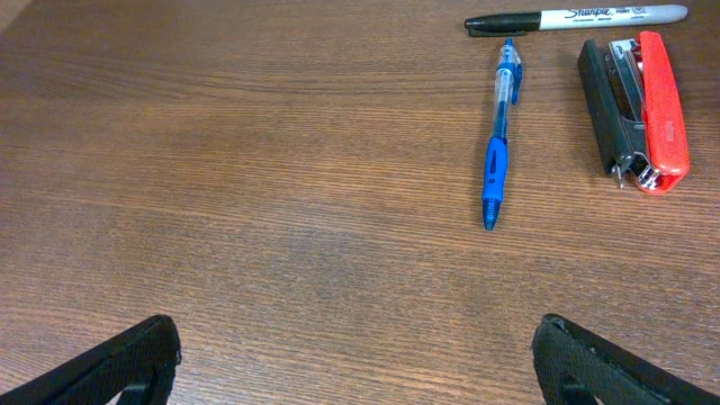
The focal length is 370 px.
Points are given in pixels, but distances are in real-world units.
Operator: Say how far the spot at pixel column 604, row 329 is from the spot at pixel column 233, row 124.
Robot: 26.2 centimetres.
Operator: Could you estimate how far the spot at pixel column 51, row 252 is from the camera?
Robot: 25.0 centimetres.
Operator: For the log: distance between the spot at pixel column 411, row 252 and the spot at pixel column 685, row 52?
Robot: 21.5 centimetres.
